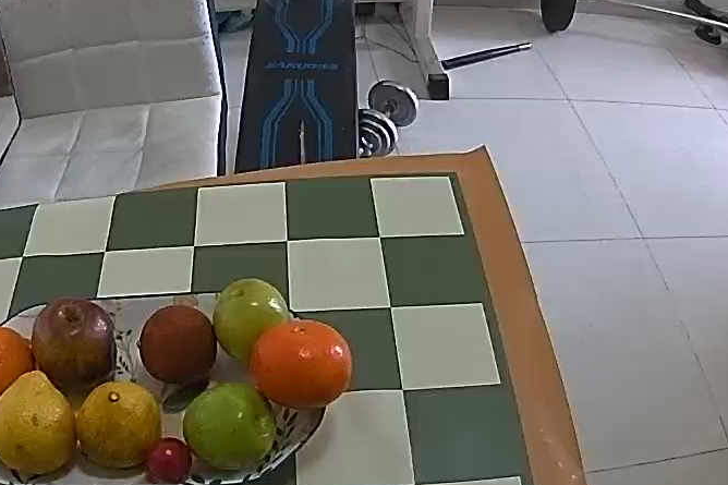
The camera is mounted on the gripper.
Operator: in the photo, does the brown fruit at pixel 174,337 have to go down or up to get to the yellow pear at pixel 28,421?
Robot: Down
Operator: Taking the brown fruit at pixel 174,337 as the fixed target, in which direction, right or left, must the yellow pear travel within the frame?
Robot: Right
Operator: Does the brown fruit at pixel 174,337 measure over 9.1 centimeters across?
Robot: Nope
